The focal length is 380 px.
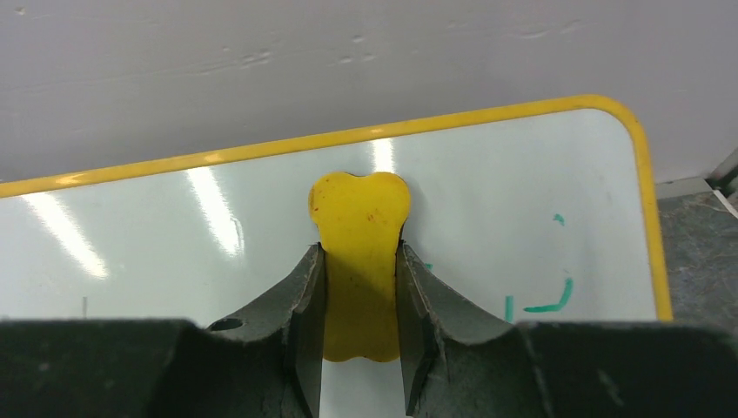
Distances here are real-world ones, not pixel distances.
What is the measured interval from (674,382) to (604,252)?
0.14 metres

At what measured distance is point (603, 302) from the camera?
0.16 meters

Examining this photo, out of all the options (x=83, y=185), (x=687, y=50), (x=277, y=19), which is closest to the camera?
(x=83, y=185)

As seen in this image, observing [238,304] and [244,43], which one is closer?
[238,304]

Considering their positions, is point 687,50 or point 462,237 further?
point 687,50

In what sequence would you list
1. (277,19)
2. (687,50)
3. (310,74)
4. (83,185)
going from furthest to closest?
(687,50) > (310,74) > (277,19) > (83,185)

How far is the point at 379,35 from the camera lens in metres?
0.21

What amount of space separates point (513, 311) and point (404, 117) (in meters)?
0.16

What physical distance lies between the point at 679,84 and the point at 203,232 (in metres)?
0.34

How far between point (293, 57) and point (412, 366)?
0.19 meters

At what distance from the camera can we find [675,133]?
0.32m

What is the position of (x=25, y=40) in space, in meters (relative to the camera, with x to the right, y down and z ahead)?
(-0.176, -0.087, 0.192)

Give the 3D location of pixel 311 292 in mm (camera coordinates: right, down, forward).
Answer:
(-14, 21, 96)

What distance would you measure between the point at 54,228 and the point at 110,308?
37 mm

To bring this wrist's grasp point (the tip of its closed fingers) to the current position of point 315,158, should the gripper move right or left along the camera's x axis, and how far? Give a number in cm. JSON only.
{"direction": "left", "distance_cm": 1.9}

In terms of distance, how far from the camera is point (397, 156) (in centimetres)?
15.0

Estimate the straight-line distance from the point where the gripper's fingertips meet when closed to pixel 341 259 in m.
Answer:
0.02

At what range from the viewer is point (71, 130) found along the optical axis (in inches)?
9.36

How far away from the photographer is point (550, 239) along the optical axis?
6.04 inches

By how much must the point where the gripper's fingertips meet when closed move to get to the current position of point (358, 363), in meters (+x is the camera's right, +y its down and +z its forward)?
(-0.002, 0.047, 0.007)

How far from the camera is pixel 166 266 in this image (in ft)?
0.47

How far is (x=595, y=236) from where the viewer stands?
154 millimetres

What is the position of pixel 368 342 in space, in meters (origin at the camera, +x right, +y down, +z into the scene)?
(0.001, 0.048, 0.137)

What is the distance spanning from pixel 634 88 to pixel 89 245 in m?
0.34

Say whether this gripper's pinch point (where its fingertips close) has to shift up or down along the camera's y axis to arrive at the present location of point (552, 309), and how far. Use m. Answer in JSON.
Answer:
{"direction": "down", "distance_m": 0.024}

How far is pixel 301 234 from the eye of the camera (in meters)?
0.15

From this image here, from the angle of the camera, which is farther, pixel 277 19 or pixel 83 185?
pixel 277 19
